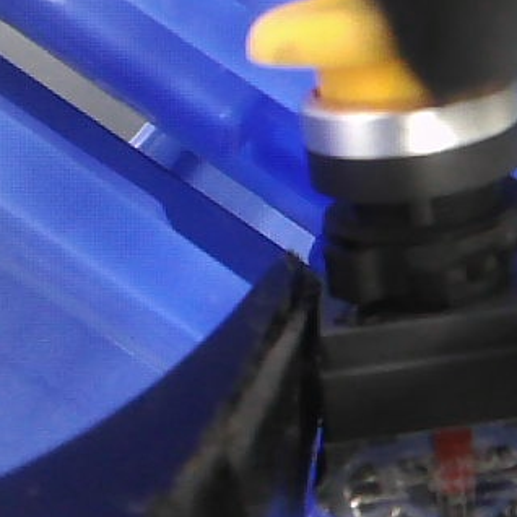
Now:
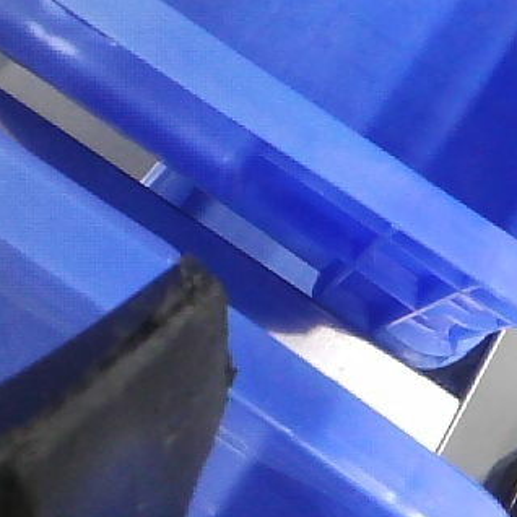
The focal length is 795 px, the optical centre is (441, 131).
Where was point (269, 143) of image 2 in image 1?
[268, 96]
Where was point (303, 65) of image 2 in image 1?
hidden
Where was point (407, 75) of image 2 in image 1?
hidden
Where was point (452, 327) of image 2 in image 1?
hidden
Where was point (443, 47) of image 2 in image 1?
hidden
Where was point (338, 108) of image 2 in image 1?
hidden
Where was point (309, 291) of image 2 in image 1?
[306, 258]
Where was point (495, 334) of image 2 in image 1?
hidden
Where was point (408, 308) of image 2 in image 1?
hidden
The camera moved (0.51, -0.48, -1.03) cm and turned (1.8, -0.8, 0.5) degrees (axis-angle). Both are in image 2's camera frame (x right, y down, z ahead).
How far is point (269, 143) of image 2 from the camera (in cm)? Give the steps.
Same point in image 1: (268, 96)
Lens distortion: small
With the camera's turn undone = (268, 96) rotated by (-1.8, 0.8, -0.5) degrees = (280, 123)
Disparity in y = 123 − 143 = -20 px
Pixels from centre = 123 − 131 = -8 px
Depth = (focal length × move down − pixels from centre × move ahead) ÷ disparity = (795 × (-0.48) − (-8) × (-1.03)) ÷ (-20) = (-381.6 − 8.24) ÷ (-20) = -389.84 ÷ (-20) = 19.5 cm
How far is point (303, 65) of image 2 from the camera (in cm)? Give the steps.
Same point in image 1: hidden, so can't triangulate
Estimated depth ≈ 37.8 cm
